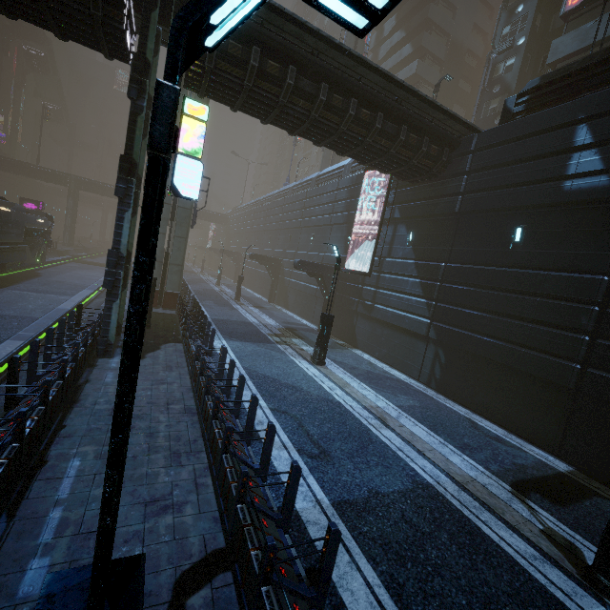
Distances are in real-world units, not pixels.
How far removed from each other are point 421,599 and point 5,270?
3105 centimetres

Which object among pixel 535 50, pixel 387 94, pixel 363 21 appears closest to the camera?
pixel 363 21

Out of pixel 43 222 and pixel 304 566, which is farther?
pixel 43 222

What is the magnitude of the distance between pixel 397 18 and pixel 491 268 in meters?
45.3

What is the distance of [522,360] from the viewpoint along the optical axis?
35.9ft

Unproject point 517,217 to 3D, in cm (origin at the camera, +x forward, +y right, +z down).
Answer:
(1198, 833, -342)

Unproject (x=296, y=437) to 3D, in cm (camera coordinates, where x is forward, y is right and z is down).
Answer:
(799, -21, 346)

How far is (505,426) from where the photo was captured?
11367 millimetres

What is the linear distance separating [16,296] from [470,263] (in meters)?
26.8

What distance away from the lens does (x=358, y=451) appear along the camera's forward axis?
7914 millimetres

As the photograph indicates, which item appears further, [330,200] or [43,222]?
[43,222]

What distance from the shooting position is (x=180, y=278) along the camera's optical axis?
19844 millimetres

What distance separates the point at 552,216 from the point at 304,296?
756 inches

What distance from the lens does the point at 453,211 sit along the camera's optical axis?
47.3ft

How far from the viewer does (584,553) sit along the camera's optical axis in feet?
19.6

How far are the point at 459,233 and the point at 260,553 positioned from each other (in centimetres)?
1446

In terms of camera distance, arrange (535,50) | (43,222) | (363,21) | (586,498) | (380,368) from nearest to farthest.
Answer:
(363,21), (586,498), (380,368), (535,50), (43,222)

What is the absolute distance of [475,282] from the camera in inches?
510

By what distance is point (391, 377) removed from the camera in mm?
14906

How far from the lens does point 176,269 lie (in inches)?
771

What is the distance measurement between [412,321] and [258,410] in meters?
9.93

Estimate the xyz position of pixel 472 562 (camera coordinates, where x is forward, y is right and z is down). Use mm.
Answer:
(5211, 2858, 4405)

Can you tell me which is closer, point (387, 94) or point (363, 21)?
point (363, 21)
